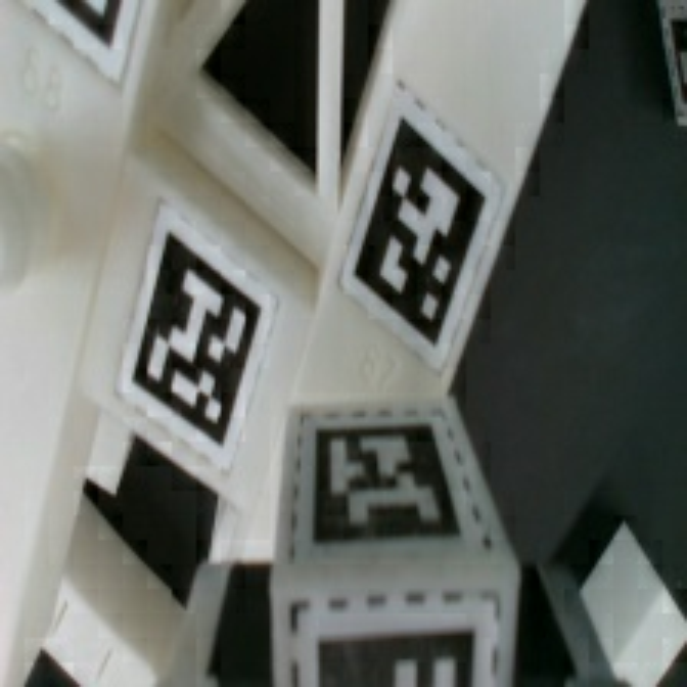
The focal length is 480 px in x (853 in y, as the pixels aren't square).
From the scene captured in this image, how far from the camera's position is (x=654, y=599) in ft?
0.672

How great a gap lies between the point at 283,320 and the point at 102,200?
0.037 meters

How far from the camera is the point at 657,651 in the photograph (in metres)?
0.209

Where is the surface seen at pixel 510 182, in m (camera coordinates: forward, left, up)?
(0.098, -0.033, 0.018)

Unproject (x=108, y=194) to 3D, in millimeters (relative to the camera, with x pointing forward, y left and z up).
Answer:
(93, 46, 15)

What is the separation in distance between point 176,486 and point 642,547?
0.719 feet

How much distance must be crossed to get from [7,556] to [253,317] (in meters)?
0.062

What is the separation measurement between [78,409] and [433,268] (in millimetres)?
80

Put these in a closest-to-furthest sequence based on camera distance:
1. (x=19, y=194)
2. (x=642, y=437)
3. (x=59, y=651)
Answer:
(x=19, y=194), (x=59, y=651), (x=642, y=437)

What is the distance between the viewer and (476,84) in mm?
94

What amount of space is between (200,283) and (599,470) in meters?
0.198

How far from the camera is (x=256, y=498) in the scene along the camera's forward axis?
10.7 centimetres

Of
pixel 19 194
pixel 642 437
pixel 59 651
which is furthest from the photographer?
pixel 642 437

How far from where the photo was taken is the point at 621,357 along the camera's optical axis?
0.706 ft

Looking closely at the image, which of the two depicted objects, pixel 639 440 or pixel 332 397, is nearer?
pixel 332 397

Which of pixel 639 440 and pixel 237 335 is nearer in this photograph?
pixel 237 335

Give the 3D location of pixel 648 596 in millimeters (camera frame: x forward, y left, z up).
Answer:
(207, -128, -62)

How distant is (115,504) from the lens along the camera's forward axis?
0.213 metres

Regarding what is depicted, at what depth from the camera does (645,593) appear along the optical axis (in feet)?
0.685

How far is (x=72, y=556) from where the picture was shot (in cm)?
19.1

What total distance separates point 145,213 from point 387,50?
5.0 cm

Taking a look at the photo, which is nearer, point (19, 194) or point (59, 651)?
point (19, 194)

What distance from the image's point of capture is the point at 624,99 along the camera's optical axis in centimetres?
19.5
